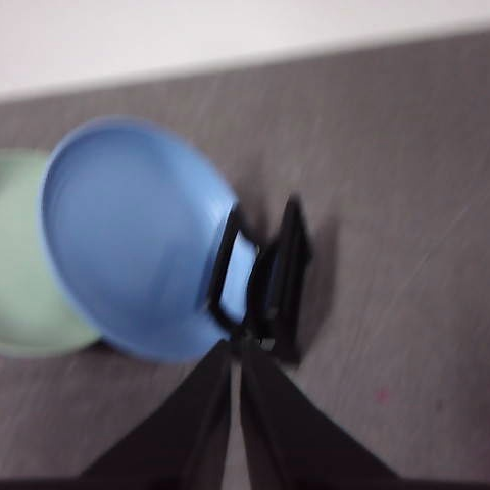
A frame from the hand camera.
How far is the blue plate located at <135, 235> laterally from where the fingertips are? (in centimeters)
Left by 8.0 centimeters
Robot self-check: advance 14 centimeters in gripper direction; still short of the blue plate located at <135, 235>? Write 1 for yes and 0 for no.
1
